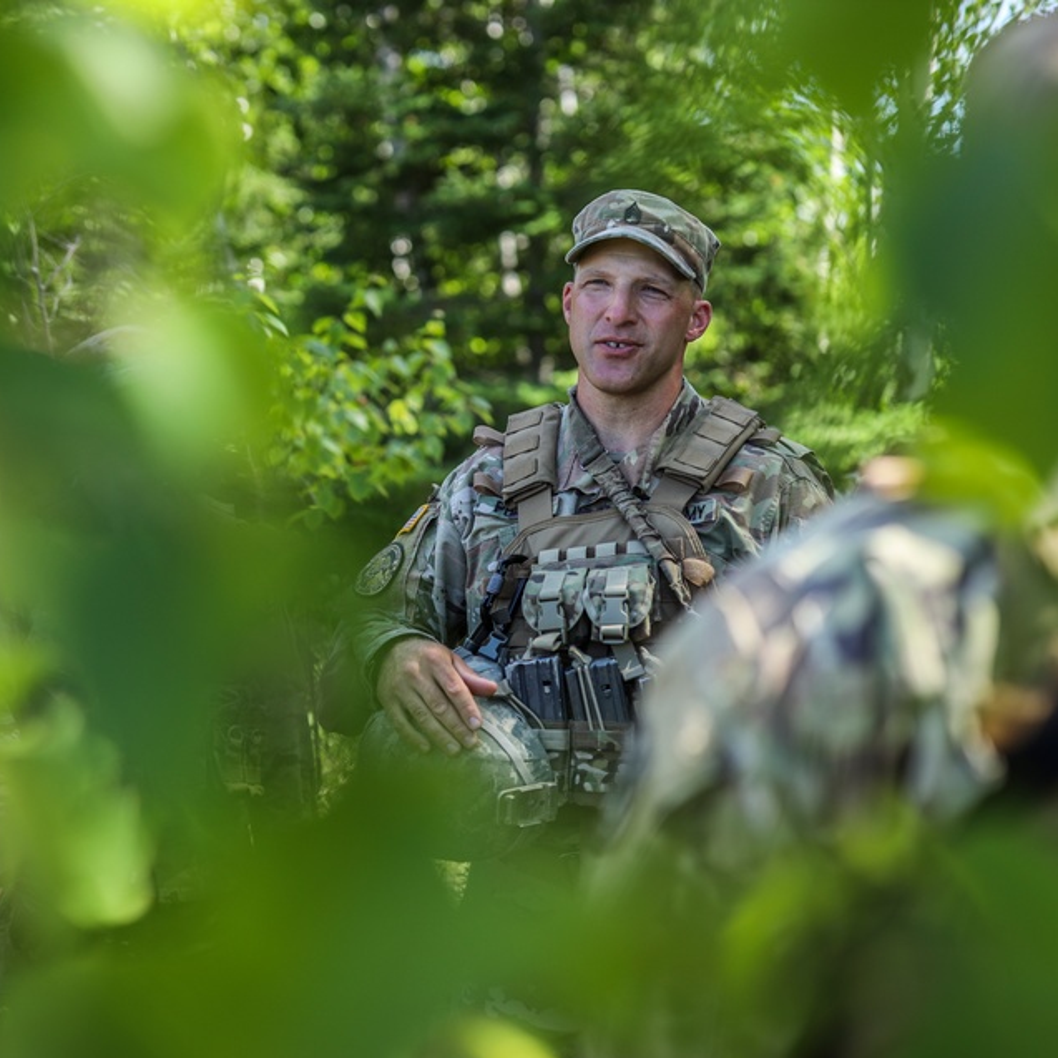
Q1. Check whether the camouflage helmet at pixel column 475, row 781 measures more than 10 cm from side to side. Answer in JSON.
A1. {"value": true}

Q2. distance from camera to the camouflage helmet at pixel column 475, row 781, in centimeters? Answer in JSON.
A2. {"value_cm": 267.3}

